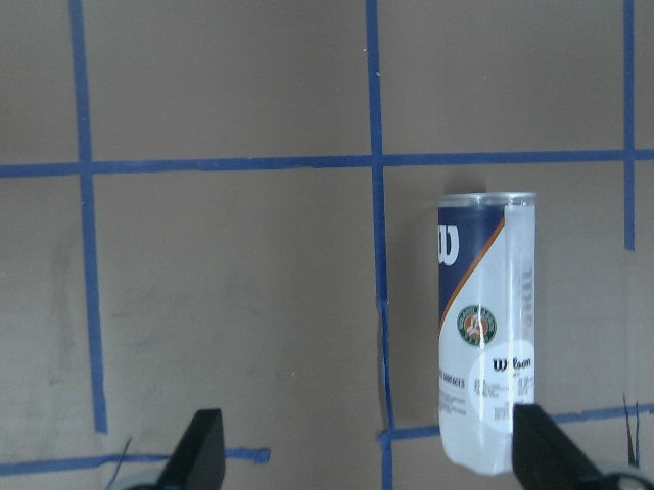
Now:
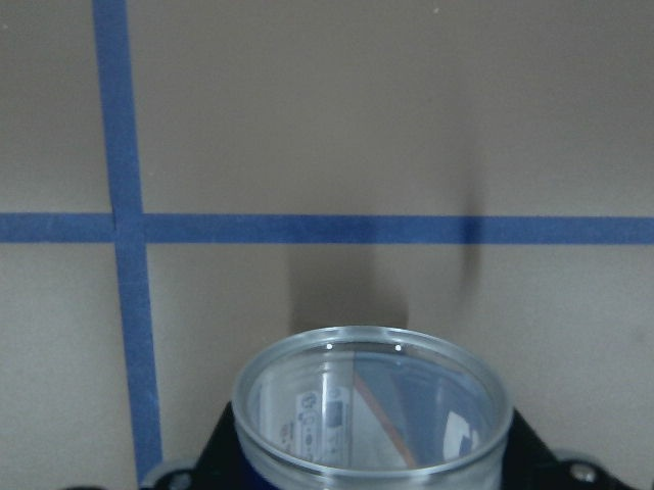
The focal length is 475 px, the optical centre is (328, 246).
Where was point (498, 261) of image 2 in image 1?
[514, 171]
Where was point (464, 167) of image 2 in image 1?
[498, 135]
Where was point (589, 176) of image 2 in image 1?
[545, 136]
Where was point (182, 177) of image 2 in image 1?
[394, 141]
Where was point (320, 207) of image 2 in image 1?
[445, 152]
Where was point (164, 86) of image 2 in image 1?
[387, 108]
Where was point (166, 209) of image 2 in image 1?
[387, 154]
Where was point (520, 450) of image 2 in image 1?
on the gripper
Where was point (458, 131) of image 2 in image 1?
[494, 121]
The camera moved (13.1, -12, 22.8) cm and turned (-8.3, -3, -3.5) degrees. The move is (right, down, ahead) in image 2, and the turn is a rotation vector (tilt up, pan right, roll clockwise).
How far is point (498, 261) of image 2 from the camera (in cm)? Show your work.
Match in image 1: (514, 171)
Lens distortion: small
Without the rotation = (514, 171) rotated by (8.3, 3, 3.5) degrees = (557, 109)
Parallax in y = 109 − 261 = -152 px
Pixels from centre = 109 − 246 = -137 px
Depth = (focal length × move down − pixels from centre × move ahead) / parallax = (475 × (-12) − (-137) × 22.8) / (-152) = (-5700 − (-3123.6)) / (-152) = -2576.4 / (-152) = 16.9 cm
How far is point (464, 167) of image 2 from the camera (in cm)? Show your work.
Match in image 1: (498, 135)
Lens distortion: small
Without the rotation = (498, 135) rotated by (8.3, 3, 3.5) degrees = (544, 68)
Parallax in y = 68 − 167 = -99 px
Pixels from centre = 68 − 246 = -178 px
Depth = (focal length × move down − pixels from centre × move ahead) / parallax = (475 × (-12) − (-178) × 22.8) / (-99) = (-5700 − (-4058.4)) / (-99) = -1641.6 / (-99) = 16.6 cm
